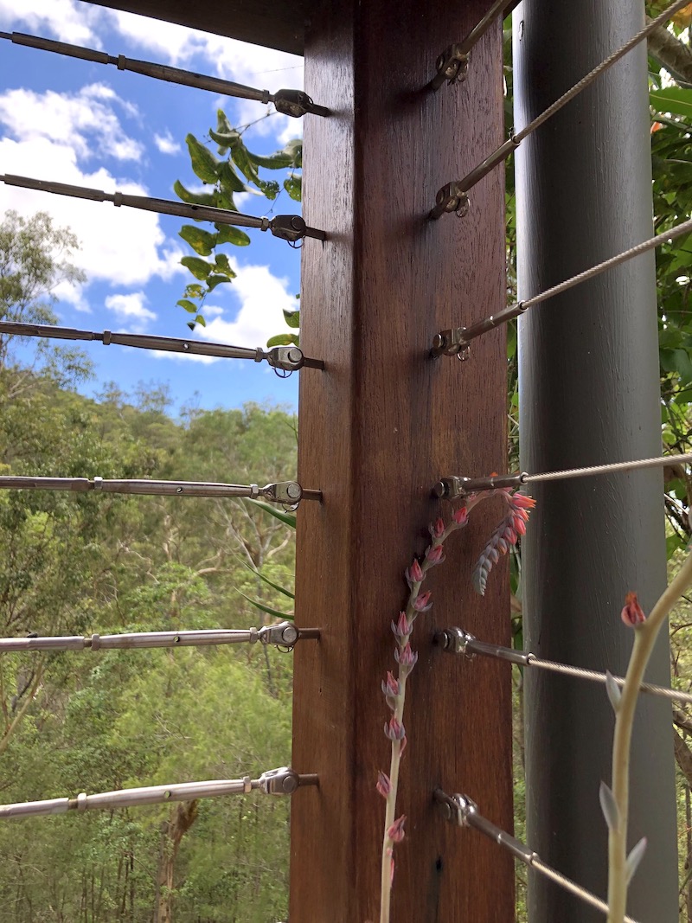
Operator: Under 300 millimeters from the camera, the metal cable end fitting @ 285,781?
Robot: no
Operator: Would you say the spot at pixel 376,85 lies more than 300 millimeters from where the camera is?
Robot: yes
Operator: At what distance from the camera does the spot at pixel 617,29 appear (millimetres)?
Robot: 597 millimeters
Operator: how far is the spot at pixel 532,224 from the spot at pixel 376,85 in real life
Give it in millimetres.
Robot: 153 millimeters
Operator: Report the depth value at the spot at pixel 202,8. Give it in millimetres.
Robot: 700 millimeters
